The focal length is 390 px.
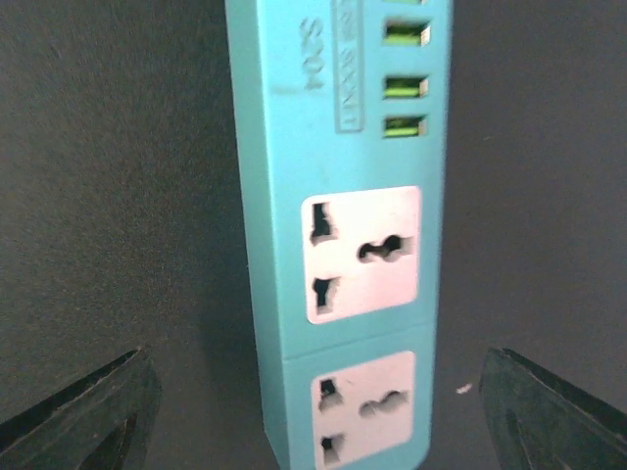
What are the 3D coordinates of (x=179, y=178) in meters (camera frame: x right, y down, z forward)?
(-0.036, -0.016, 0.107)

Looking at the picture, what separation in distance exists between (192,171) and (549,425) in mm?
102

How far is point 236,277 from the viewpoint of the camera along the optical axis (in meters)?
0.120

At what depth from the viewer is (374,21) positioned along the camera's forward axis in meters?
0.084

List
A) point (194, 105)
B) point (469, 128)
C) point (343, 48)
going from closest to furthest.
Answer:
point (343, 48) < point (194, 105) < point (469, 128)

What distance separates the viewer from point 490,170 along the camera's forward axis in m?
0.147

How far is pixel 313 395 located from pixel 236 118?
0.255 feet

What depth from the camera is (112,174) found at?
0.329 feet

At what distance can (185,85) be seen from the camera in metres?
0.102

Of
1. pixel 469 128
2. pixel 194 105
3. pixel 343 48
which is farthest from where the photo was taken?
pixel 469 128

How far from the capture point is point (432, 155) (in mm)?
98

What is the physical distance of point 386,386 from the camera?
0.112 m

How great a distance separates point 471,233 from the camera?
15.2cm

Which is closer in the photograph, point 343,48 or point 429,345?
point 343,48

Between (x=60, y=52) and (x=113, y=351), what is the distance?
0.264 ft

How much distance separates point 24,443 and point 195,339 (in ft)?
0.209

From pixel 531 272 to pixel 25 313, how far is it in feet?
0.620

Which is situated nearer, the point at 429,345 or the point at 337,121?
the point at 337,121

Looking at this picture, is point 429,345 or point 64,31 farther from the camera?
point 429,345

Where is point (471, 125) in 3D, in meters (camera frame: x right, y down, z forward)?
(0.059, -0.040, 0.139)

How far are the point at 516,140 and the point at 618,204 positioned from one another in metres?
0.080

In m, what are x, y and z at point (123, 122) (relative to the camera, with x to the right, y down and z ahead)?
(-0.048, -0.029, 0.098)

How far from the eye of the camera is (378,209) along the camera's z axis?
9.6cm
